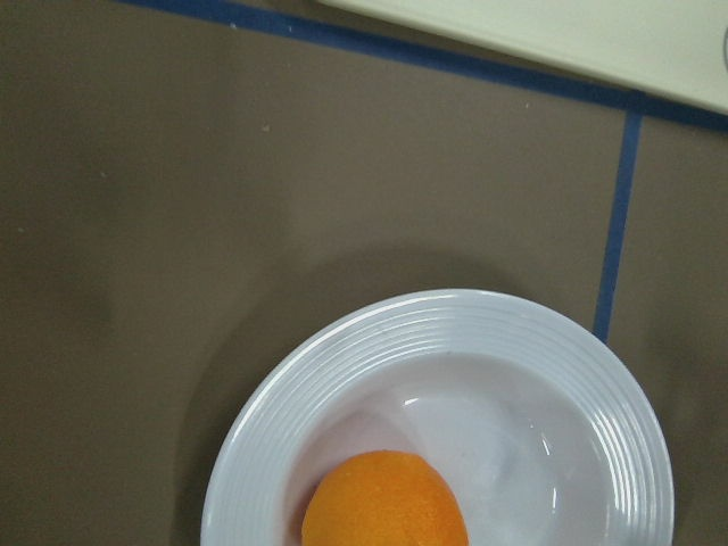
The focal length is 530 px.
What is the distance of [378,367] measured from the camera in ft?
0.735

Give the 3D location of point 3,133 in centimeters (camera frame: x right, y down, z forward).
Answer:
(-14.6, -5.7, 21.2)

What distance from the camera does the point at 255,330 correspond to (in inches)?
9.35

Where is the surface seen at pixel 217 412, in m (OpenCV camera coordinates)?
(-0.065, 0.061, 0.236)

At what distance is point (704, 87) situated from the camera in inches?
10.61

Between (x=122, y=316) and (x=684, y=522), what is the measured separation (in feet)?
1.050

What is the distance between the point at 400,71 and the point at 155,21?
0.351 ft

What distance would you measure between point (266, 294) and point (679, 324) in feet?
0.725

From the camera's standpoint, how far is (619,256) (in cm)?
27.4

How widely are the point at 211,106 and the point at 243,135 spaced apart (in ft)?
0.060

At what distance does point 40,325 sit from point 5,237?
0.128 ft

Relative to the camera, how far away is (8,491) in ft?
0.734

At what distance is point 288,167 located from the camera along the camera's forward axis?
0.236m

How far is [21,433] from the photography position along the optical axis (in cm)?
22.3

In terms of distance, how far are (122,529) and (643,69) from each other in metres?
0.327

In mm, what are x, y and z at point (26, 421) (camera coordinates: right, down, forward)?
(-143, 62, 223)

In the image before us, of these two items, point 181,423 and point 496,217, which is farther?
point 496,217

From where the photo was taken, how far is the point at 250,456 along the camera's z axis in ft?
0.687

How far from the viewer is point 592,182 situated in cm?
26.7

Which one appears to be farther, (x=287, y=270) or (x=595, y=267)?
(x=595, y=267)
